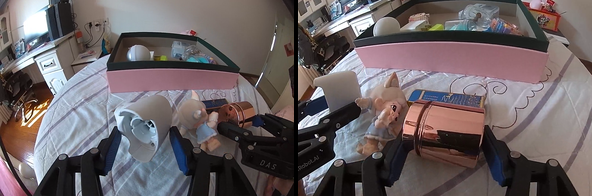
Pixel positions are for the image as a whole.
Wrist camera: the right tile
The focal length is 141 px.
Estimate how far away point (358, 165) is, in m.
0.065
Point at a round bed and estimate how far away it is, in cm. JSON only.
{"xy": [550, 119], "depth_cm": 11.3}
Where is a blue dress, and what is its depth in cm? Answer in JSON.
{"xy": [378, 131], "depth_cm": 10.2}
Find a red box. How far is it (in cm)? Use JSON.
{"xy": [547, 18], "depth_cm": 78.1}
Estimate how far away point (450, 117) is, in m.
0.094
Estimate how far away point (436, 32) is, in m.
0.142
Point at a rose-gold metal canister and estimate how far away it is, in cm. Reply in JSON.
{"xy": [445, 132], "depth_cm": 8.9}
